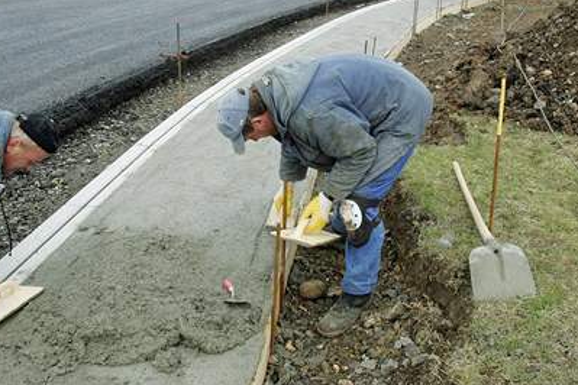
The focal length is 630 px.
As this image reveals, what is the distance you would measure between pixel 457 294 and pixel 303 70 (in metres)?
1.79

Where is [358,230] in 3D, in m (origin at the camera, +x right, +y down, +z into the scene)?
(0.43, 0.23, 3.86)

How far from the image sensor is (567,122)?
6531 mm

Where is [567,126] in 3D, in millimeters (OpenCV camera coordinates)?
(2980, -697, 6491)

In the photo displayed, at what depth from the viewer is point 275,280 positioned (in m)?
3.91

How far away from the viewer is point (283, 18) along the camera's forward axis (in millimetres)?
11407

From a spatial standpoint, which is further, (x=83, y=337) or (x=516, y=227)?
(x=516, y=227)

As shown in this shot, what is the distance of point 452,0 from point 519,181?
9703mm

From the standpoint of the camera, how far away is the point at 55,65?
8.09 meters

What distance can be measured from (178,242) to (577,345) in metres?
2.62

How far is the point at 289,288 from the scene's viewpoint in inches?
173

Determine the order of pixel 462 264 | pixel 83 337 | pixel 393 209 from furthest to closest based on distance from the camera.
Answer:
1. pixel 393 209
2. pixel 462 264
3. pixel 83 337

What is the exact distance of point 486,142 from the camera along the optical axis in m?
6.26

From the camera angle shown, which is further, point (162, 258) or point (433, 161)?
point (433, 161)

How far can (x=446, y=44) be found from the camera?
10214 mm

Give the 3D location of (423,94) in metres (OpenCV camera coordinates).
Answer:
(0.82, -0.60, 3.77)

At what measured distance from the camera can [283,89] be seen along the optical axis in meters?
3.50

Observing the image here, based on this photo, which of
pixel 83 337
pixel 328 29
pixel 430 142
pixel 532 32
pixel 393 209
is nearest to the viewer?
pixel 83 337

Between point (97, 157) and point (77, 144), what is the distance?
16.4 inches

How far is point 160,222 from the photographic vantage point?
15.6 ft

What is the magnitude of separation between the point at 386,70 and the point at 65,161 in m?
3.53

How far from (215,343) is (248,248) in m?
1.00

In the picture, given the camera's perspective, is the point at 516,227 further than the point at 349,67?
Yes
